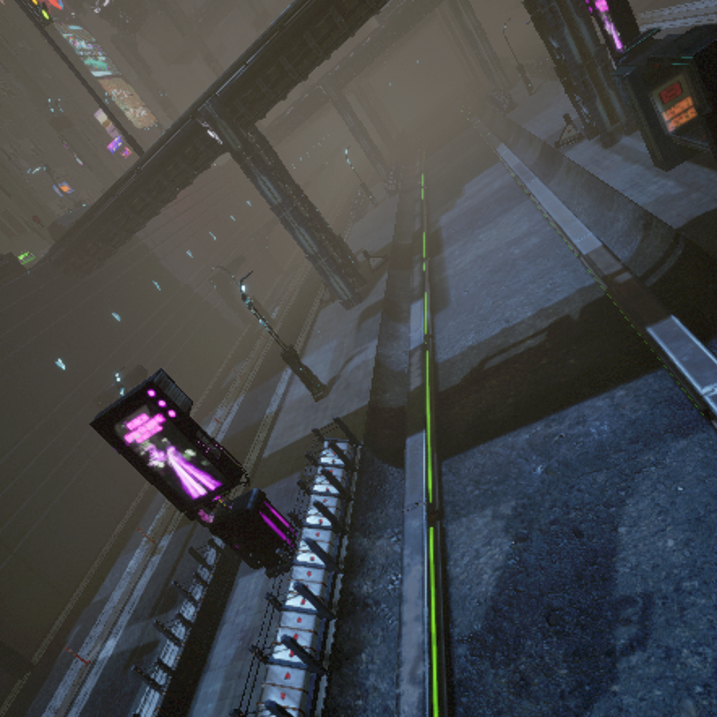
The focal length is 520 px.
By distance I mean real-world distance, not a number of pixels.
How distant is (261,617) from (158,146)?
22.3m

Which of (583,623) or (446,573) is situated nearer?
(583,623)

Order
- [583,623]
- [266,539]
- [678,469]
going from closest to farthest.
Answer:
[583,623]
[678,469]
[266,539]

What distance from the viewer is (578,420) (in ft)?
43.1

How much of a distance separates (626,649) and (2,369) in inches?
994

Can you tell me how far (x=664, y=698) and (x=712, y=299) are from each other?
30.7ft

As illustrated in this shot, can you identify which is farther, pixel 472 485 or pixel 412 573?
pixel 472 485

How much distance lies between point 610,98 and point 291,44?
13.3 m

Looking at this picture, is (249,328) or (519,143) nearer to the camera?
(519,143)

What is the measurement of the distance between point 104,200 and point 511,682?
1080 inches

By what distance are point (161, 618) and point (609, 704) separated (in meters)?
12.2

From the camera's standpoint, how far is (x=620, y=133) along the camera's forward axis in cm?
2452

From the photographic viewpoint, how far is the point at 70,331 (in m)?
27.1

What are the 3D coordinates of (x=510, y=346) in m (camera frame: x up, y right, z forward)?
(0.32, 4.90, 17.83)

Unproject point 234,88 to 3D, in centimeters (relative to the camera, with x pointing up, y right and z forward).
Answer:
(1175, -558, 2323)

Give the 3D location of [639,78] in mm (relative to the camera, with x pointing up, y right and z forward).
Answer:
(8458, 8464, 17540)

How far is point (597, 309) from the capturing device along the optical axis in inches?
653

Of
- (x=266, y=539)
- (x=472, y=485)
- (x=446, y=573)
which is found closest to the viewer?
(x=446, y=573)

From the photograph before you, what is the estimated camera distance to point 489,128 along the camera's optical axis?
47.3m

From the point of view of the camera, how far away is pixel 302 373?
20.3m

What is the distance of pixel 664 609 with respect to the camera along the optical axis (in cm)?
855

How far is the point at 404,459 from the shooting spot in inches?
579

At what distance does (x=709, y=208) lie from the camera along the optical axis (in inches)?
603
